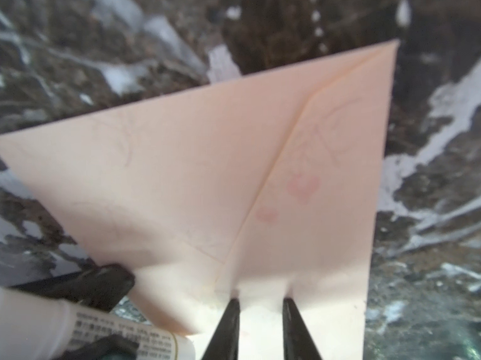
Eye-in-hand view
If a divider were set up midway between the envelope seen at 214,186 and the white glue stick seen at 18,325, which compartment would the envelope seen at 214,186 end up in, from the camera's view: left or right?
right
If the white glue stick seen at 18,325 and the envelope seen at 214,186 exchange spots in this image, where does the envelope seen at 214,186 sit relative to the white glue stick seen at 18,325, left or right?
left
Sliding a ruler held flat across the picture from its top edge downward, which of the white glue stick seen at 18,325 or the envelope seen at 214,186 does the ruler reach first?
the envelope
